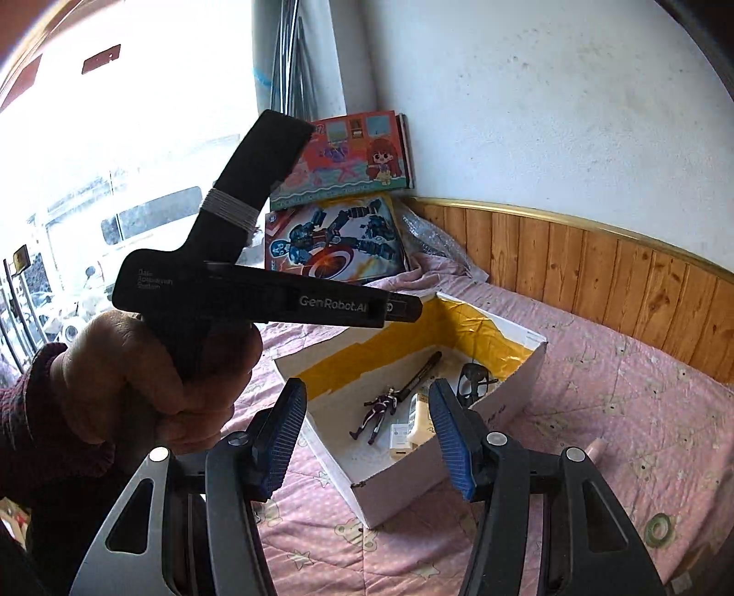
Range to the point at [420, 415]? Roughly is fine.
35 cm

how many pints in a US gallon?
8 pints

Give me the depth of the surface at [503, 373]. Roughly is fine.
41 cm

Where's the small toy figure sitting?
In the open white box

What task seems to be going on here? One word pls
Packing

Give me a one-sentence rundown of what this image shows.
A hand holds a black GenRobot.AI gripper device over a pink patterned cloth, with an open white box holding a toy figure and other small items, and colorful toy boxes by a window behind it.

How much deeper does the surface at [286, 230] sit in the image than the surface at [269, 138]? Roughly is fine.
78 cm

